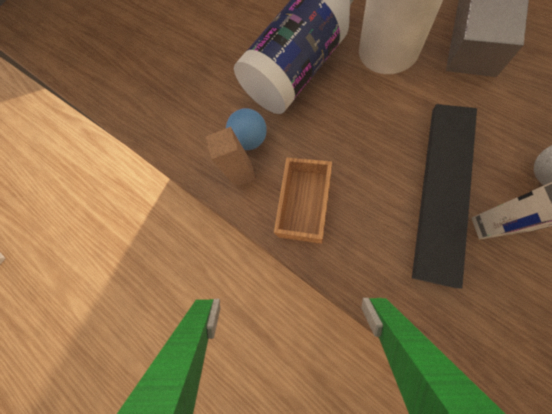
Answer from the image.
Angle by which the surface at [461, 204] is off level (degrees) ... 0
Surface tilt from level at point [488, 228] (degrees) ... 90
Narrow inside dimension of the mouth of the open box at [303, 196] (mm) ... 34
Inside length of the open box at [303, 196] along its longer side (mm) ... 63
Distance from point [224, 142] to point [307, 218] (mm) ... 102
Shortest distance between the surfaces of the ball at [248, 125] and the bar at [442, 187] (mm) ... 152
